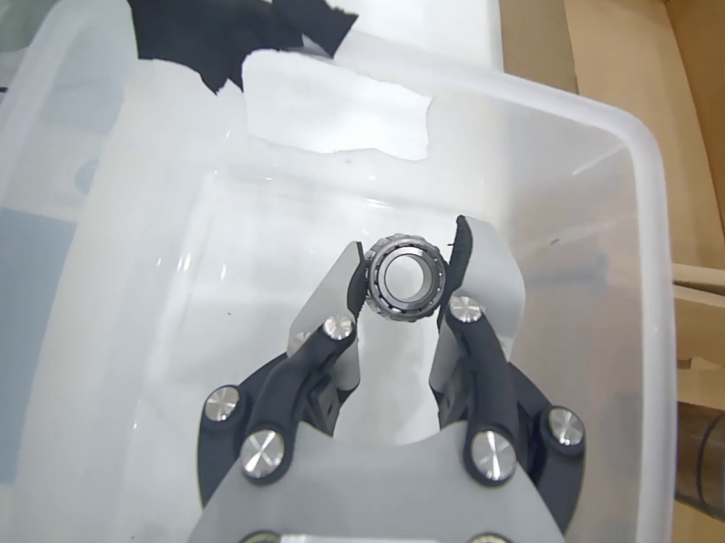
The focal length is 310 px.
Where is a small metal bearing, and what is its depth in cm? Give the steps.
Position in the image: (403, 309)
Endpoints: (404, 234), (408, 321)
Size in the image = √((408 − 404)² + (321 − 234)²) = 87 px
True size ≈ 3.4 cm
Depth = focal length × true size / size in the image = 310 × 3.4 / 87 = 12.1 cm
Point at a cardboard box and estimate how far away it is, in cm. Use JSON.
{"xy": [611, 12], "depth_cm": 26.1}
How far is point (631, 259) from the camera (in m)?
0.099
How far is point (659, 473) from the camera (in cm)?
8.0
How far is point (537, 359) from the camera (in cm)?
13.3
